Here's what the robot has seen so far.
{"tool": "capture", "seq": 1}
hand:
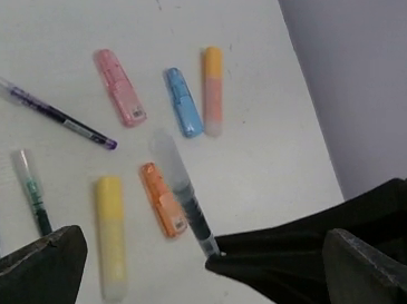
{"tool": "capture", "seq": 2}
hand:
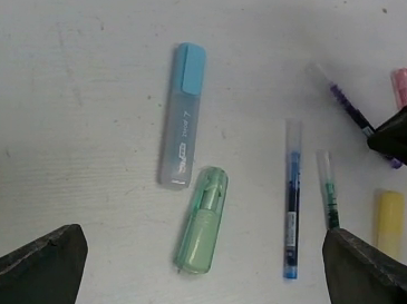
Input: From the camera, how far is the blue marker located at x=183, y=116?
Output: approximately 34.1 centimeters
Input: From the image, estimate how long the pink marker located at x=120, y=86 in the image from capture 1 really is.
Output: approximately 8.6 centimeters
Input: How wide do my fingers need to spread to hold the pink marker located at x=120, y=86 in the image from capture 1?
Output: approximately 2.9 centimeters
